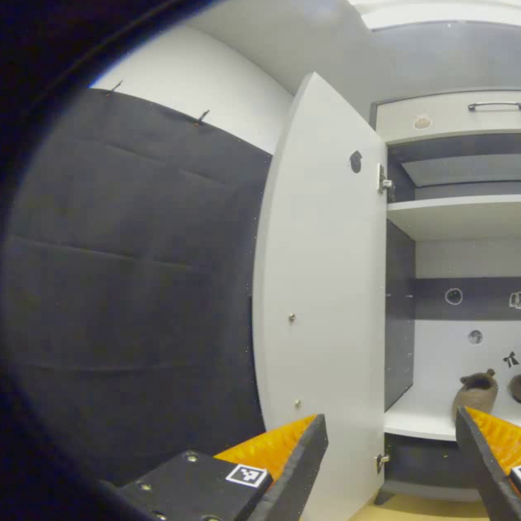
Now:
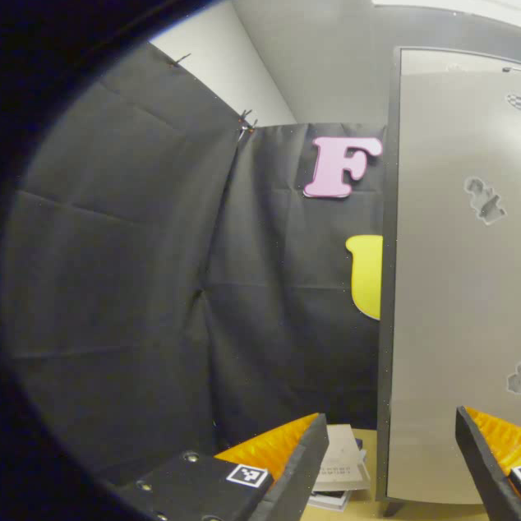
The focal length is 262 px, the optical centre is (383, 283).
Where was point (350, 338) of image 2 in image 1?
hidden
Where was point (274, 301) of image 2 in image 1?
hidden
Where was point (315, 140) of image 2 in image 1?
hidden
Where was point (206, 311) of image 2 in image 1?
hidden
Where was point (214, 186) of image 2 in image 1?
hidden
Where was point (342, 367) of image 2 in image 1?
hidden
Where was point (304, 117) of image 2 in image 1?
hidden
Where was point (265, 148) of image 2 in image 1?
hidden
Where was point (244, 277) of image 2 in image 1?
hidden
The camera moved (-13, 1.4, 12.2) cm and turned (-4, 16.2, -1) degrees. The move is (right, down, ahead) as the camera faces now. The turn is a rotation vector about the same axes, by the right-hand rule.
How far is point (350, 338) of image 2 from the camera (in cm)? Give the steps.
Same point in image 1: hidden, so can't triangulate
Depth ≈ 89.5 cm
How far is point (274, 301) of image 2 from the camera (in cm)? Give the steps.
Same point in image 1: hidden, so can't triangulate
Depth ≈ 89.3 cm
